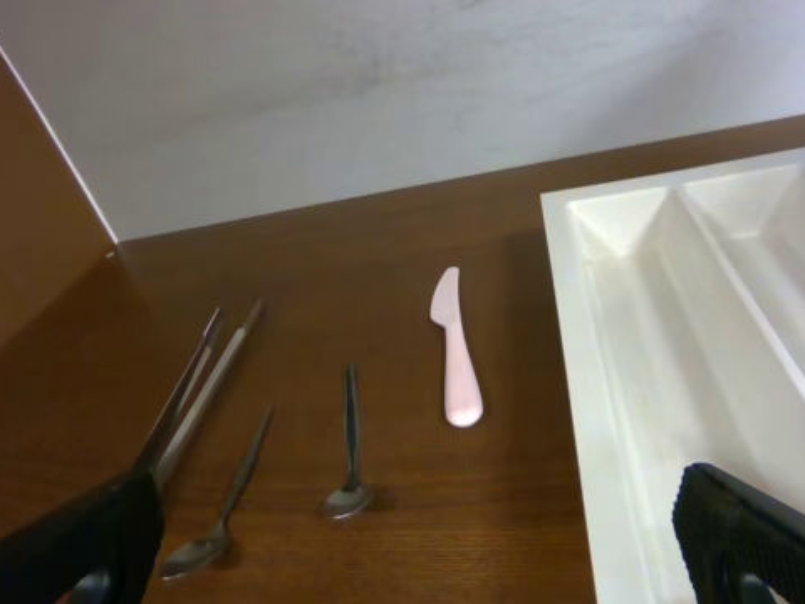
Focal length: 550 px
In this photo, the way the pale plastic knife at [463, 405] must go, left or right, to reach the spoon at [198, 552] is left.
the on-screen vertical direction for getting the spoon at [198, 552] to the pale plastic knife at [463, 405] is up
